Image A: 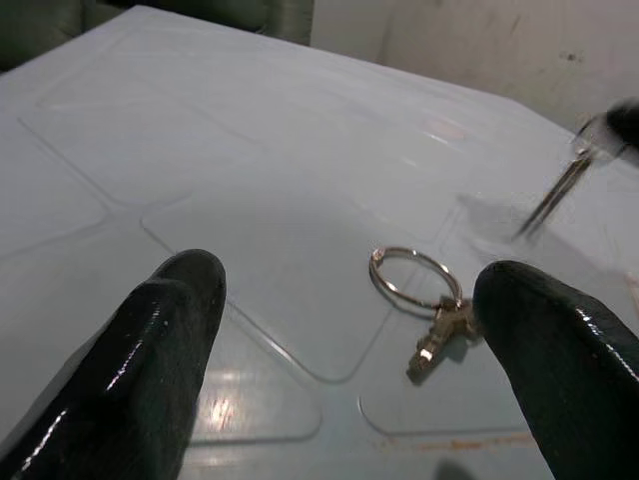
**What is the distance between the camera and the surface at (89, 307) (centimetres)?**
Close to 11 cm.

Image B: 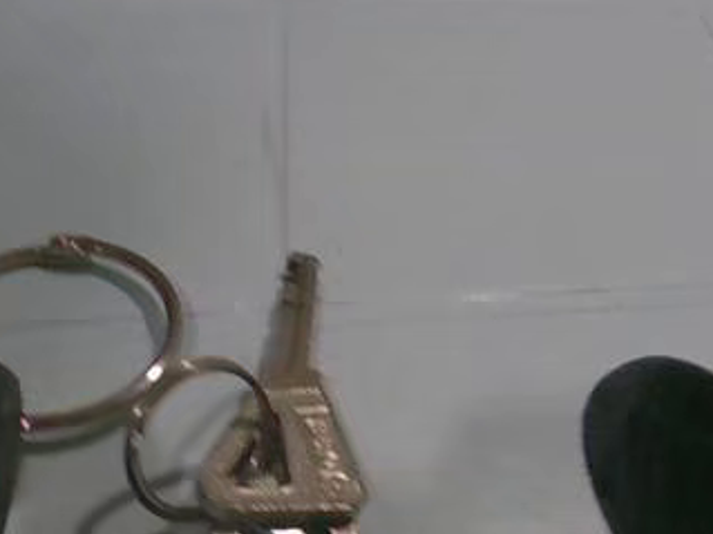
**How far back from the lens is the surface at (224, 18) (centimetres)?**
The camera is 21 cm from the surface at (224, 18).

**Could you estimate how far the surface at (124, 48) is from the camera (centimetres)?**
19 cm.

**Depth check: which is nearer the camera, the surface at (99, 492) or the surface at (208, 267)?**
The surface at (99, 492) is closer to the camera.

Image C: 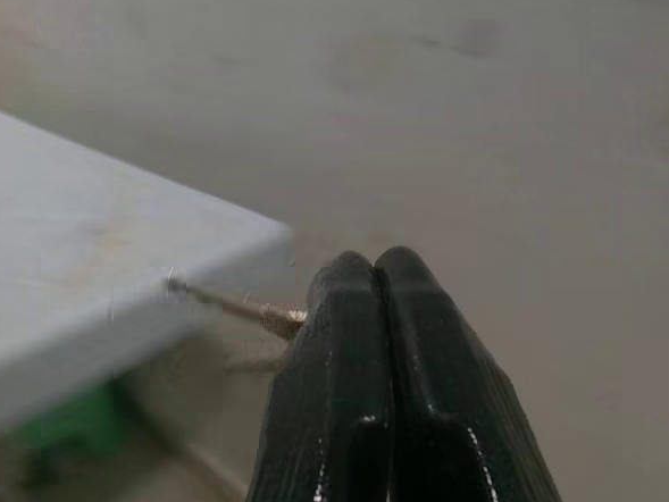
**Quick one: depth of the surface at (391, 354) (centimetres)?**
The depth is 7 cm.

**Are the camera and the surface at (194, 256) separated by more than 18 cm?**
Yes

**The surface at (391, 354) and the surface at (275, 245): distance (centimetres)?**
Straight line: 31 cm.

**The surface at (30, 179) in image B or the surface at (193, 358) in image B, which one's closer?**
Should be the surface at (193, 358) in image B.

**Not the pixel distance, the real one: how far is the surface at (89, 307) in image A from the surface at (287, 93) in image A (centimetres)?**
Looks like 33 cm.

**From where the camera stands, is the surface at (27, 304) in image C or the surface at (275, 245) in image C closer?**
The nearer one is the surface at (27, 304) in image C.

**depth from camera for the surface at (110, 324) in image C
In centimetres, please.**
The surface at (110, 324) in image C sits about 27 cm away.

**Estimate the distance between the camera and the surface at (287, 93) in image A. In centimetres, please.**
Somewhere near 40 cm.

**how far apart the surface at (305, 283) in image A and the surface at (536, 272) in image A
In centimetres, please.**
The distance is about 8 cm.

